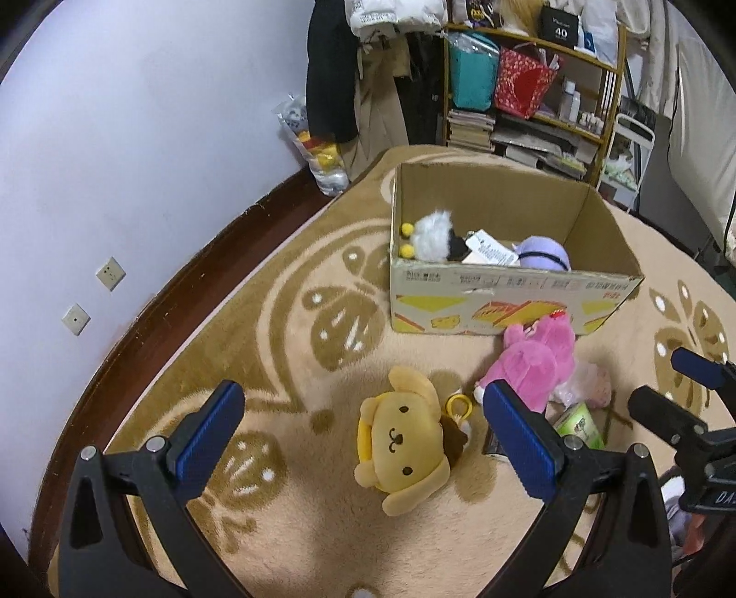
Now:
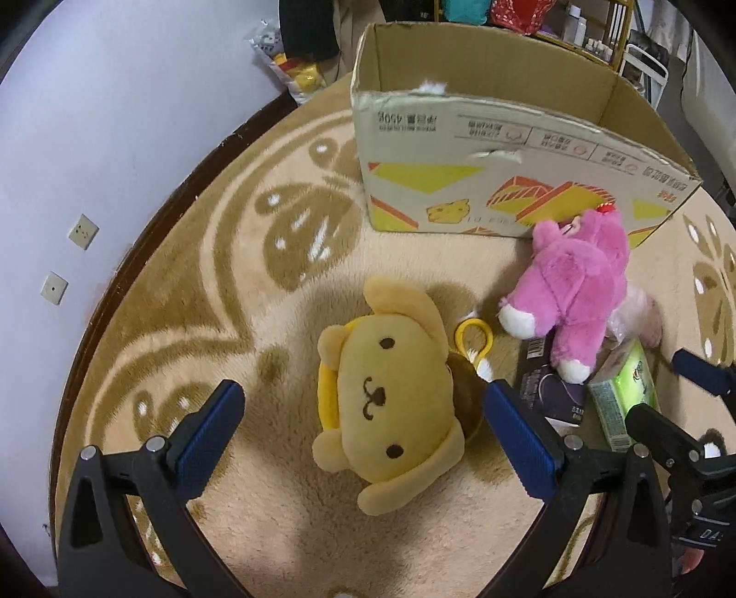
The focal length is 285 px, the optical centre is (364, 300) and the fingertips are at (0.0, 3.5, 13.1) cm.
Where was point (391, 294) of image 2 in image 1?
[406, 379]
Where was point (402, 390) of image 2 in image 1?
[412, 436]
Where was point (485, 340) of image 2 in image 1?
[466, 408]
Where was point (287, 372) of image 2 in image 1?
[333, 426]
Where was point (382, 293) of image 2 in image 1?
[401, 378]
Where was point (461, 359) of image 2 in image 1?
[449, 420]
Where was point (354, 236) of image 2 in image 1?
[379, 335]
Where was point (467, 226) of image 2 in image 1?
[458, 330]
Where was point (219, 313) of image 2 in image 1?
[274, 382]
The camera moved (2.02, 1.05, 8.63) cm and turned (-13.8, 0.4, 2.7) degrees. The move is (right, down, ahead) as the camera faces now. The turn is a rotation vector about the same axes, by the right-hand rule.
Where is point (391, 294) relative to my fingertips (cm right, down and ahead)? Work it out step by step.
Same point in image 1: (406, 379)
Lens distortion: too large to triangulate
Depth by eye ~ 14.3 cm
Right of the camera = (x - centre x) * depth / focal length = (391 - 364) * 14.3 / 285 = 1.4 cm
Down from the camera = (y - centre y) * depth / focal length = (294 - 300) * 14.3 / 285 = -0.3 cm
From the fingertips = (right, down, depth) - fingertips = (1.4, -0.3, 14.3) - (0.0, 3.5, 13.1) = (1.4, -3.8, 1.2) cm
Between the fingers? no
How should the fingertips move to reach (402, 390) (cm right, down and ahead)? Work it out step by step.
Same point in image 1: (412, 436)
Lens distortion: too large to triangulate
Depth by eye ~ 11.1 cm
Right of the camera ~ 1.5 cm
Down from the camera ~ 3.7 cm
From the fingertips = (right, down, depth) - fingertips = (1.5, 3.7, 11.1) - (0.0, 3.5, 13.1) = (1.5, 0.2, -2.0) cm
Between the fingers? yes
